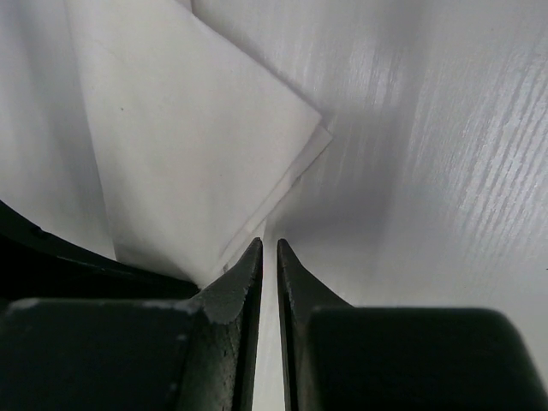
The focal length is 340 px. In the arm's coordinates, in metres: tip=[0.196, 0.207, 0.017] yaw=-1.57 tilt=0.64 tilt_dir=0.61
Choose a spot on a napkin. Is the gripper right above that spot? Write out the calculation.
Napkin: at (188, 145)
Going straight down, the gripper lands at: (274, 239)
Offset right in the image ≈ -0.041 m
Offset up in the image ≈ 0.040 m
Image right, in the arm's axes = (cos(yaw), sin(yaw)) = (cos(-1.57), sin(-1.57)) = (0.001, -1.000)
Image up, in the arm's axes = (-sin(yaw), cos(yaw)) = (1.000, 0.001)
Move = offset right · image right + offset up · image up = -0.041 · (0.001, -1.000) + 0.040 · (1.000, 0.001) = (0.040, 0.041) m
Target = tip + move = (0.196, 0.207) + (0.040, 0.041) = (0.236, 0.248) m
Length of the move = √(0.040² + 0.041²) = 0.057 m
Lined up (within 0.02 m)? 0.057 ≥ 0.02, so no
